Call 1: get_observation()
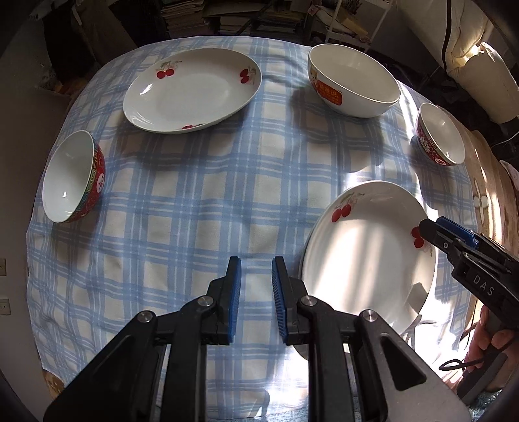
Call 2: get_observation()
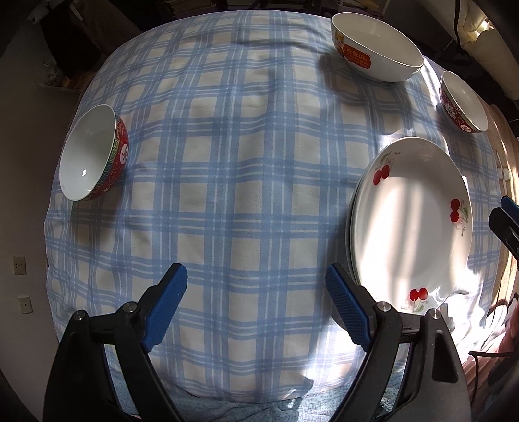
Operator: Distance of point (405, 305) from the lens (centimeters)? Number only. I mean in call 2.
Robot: 15.2
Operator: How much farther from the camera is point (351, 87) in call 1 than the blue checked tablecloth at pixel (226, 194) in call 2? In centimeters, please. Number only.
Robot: 5.9
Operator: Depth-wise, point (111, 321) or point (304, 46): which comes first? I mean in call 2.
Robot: point (111, 321)
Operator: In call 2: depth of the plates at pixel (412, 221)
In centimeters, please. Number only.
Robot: 17.0
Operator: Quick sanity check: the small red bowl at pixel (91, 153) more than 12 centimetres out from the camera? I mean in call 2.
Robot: Yes
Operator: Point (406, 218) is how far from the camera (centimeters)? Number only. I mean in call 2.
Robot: 17.0
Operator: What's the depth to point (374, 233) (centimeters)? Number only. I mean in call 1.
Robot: 20.1
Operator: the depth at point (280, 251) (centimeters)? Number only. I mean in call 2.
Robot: 18.0
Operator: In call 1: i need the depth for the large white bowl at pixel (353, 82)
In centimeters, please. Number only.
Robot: 23.8
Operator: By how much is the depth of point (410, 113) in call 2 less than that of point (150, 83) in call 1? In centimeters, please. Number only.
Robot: 4.0
